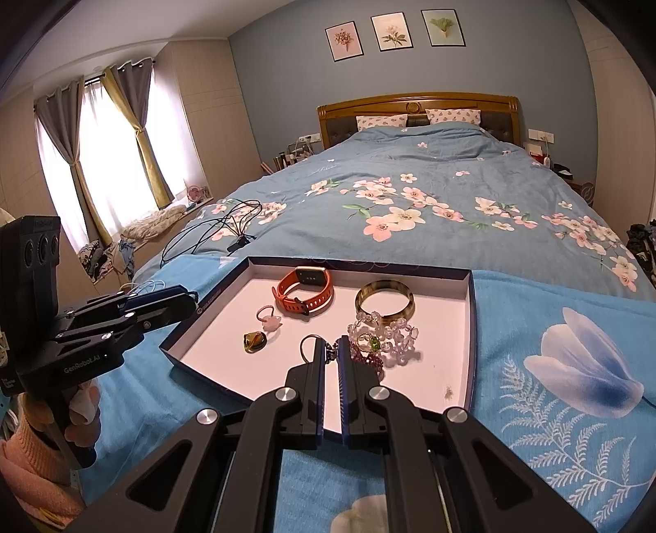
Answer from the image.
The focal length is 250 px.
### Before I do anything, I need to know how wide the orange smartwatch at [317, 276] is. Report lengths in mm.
67 mm

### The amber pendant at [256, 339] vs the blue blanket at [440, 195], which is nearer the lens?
The amber pendant

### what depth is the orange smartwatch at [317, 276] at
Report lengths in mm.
302 mm

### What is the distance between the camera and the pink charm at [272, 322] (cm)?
26.8 cm

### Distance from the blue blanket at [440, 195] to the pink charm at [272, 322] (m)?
0.683 m

